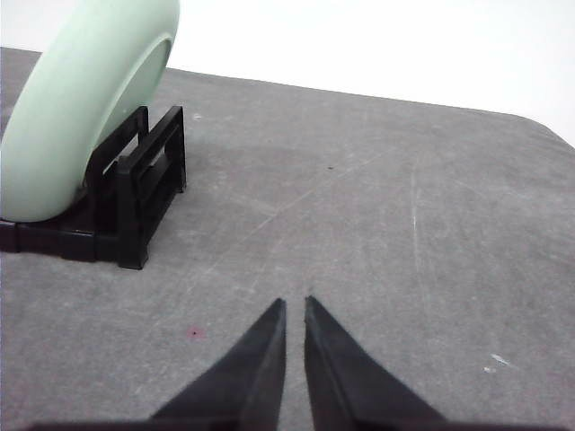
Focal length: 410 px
Q1. The surface at (392, 27): more than 60 inches from the lens or not?
A1. nope

Q2. So which is further, the surface at (145, 17) or the surface at (403, 109)? Answer in a sentence.
A2. The surface at (403, 109) is deeper.

Q3. How far back from the surface at (489, 234) is the surface at (440, 156) along the optical axis (inches)? Answer in a sentence.
A3. It's 5.5 inches farther away.

Q4. What's the depth to the surface at (125, 345) (inches)? Tell me briefly.
A4. Estimated at 9.2 inches.

Q5. what is distance of the surface at (501, 112) to the camera
Give it in inches. Tell me briefly.
A5. 27.9 inches from the camera.

Q6. I want to know how far the surface at (440, 156) is from the surface at (125, 345). Give it in inches. Tell me briefly.
A6. Looks like 16.9 inches.

